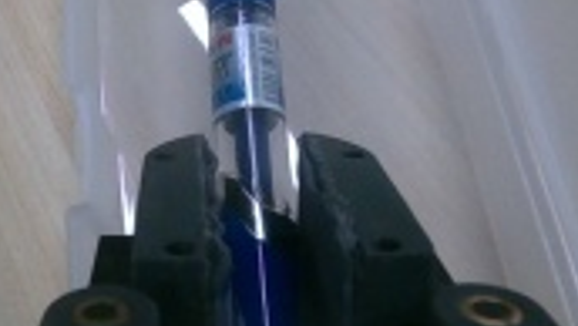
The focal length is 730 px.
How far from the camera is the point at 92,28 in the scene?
0.496 feet

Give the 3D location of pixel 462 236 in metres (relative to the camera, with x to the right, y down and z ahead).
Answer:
(0.030, 0.013, 0.134)

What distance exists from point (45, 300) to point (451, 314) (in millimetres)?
81

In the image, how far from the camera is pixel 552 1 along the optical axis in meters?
0.15

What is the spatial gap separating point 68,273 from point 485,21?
0.314ft

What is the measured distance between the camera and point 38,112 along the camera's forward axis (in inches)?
5.63

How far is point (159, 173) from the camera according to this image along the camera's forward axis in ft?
0.29

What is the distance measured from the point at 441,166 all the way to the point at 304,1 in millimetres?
45

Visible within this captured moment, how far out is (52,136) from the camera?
5.53 inches

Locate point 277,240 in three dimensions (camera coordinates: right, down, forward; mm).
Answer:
(-2, 10, 95)

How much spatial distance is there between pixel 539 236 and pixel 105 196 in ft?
0.26

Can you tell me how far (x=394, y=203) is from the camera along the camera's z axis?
3.29 inches

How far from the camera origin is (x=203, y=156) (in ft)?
0.31

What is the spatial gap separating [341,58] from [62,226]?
6.4cm

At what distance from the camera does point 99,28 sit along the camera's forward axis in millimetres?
151

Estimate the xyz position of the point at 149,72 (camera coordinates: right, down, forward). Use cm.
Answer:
(-2.9, -1.9, 14.7)

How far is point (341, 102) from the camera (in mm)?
145
